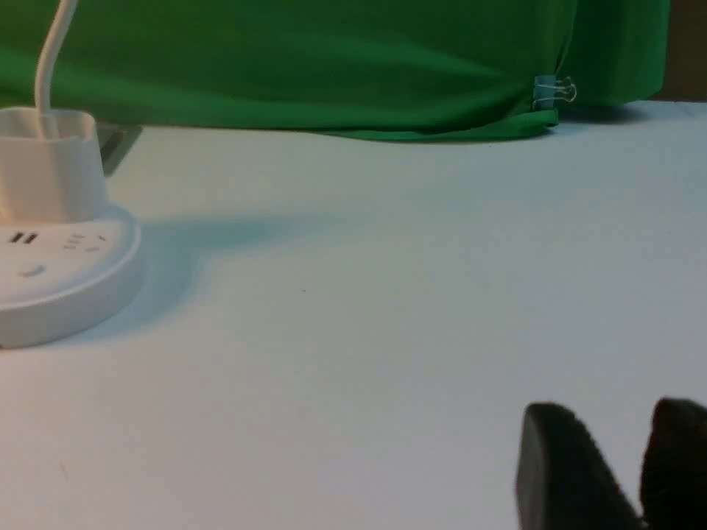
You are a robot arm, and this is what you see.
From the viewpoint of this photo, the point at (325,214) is 0.454 metres away.
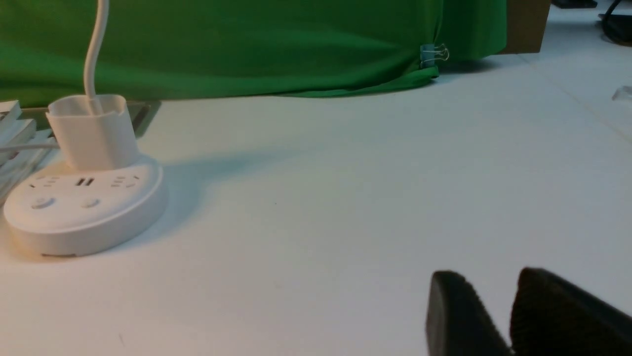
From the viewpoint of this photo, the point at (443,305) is 0.095 metres away.
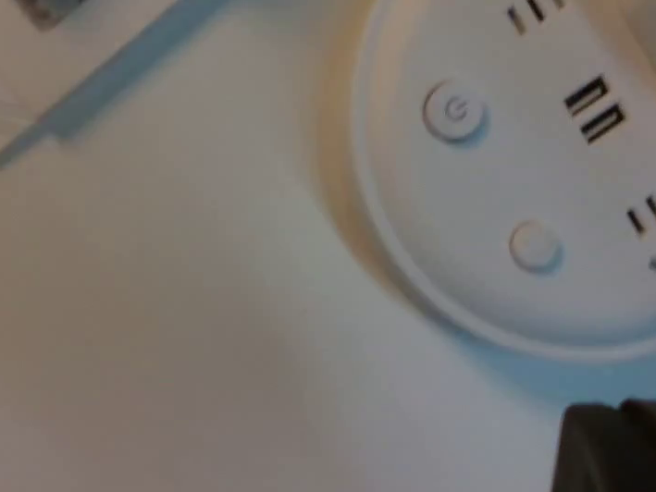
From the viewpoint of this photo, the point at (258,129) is 0.237 metres away.
